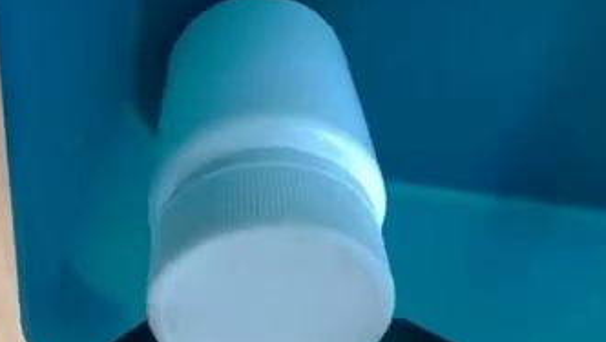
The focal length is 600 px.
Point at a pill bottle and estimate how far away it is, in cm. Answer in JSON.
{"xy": [263, 218], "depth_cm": 7.9}
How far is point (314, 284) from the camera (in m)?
0.08
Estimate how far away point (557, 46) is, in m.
0.14
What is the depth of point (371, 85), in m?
0.14
